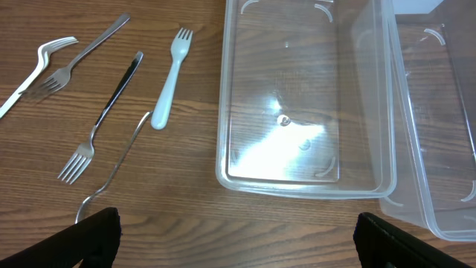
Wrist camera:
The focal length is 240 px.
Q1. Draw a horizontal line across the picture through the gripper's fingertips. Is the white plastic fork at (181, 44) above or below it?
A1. above

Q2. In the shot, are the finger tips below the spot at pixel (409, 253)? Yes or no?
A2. no

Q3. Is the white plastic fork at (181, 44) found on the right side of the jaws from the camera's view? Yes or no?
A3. no

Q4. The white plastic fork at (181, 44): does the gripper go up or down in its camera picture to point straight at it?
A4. up

